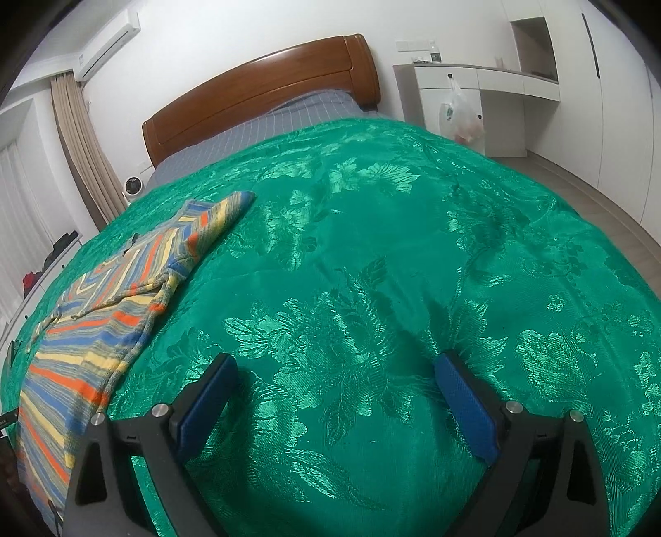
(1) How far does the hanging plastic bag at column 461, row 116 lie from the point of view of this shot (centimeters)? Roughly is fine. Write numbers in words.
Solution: One hundred seven centimetres.
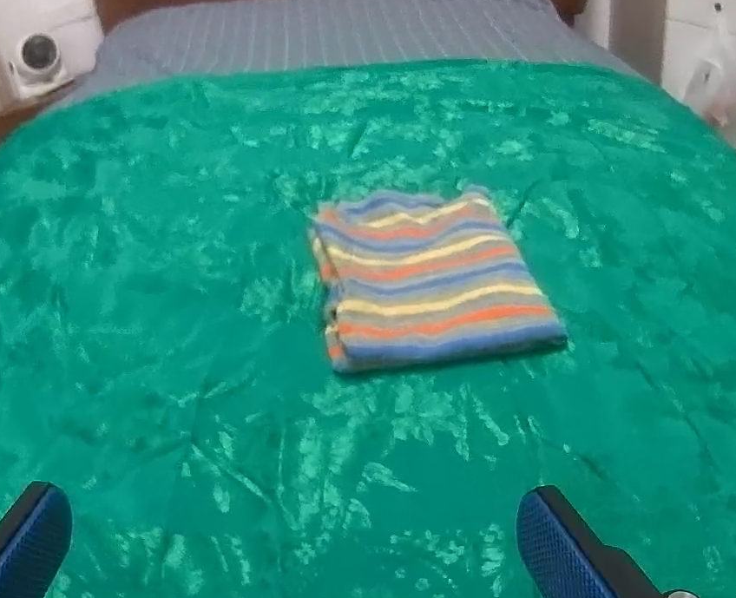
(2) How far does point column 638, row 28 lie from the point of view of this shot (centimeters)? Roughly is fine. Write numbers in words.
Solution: One hundred sixty-three centimetres.
